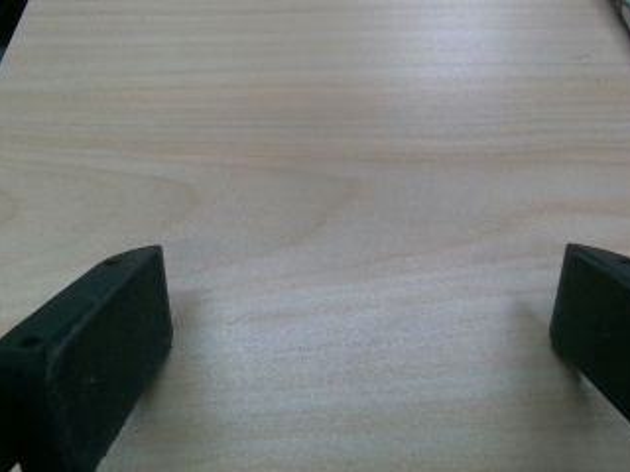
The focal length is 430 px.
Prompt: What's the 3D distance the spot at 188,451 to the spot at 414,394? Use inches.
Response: 1.9

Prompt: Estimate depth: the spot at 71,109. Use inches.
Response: 5.2

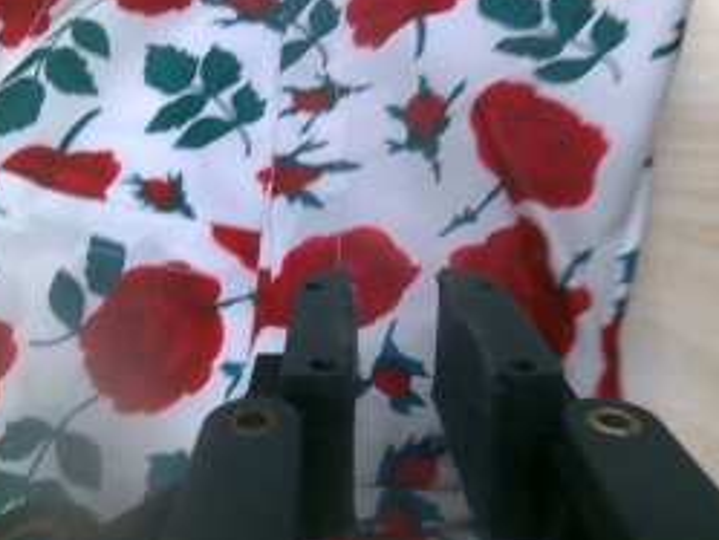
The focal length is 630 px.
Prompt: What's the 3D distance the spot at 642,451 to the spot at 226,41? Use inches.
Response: 5.9

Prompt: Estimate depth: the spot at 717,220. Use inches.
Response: 5.5

